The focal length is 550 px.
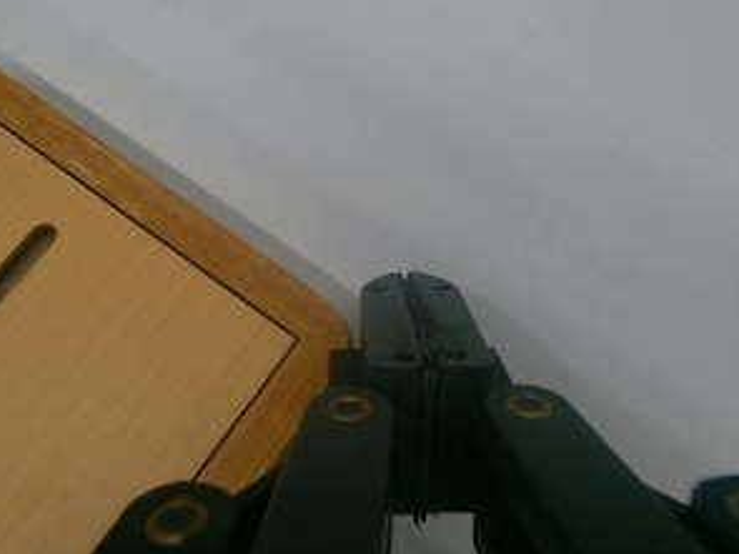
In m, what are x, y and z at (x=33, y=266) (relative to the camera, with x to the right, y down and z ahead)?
(-0.063, -0.002, 0.100)

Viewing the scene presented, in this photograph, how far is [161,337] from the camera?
9.7cm

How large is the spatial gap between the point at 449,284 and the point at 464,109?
47 mm

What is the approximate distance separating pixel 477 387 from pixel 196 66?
11.1cm

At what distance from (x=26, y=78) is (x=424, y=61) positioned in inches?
4.02

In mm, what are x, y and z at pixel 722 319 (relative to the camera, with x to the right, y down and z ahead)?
(77, 9, 120)

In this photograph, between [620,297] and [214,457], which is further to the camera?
[620,297]

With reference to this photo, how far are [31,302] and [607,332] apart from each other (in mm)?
116

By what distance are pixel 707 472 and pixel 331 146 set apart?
4.21 inches

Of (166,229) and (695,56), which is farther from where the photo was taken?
(695,56)

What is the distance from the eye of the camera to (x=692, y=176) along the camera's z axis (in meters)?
0.13

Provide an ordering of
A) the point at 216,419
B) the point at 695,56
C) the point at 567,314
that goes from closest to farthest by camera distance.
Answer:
the point at 216,419, the point at 567,314, the point at 695,56

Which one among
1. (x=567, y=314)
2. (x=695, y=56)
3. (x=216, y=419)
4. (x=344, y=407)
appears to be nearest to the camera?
(x=344, y=407)

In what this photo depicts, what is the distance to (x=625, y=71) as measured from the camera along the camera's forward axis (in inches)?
5.46

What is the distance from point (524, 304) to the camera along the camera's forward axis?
0.12 meters

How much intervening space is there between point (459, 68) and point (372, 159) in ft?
0.11

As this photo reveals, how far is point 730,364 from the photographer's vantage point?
0.12 m

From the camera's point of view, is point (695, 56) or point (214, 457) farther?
point (695, 56)

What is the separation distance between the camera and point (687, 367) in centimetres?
11.7

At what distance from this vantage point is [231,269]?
10.1cm

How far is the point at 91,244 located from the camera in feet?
0.33

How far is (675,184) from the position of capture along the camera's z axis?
130mm

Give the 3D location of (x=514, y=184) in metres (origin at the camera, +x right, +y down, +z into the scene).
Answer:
(0.034, -0.022, 0.129)
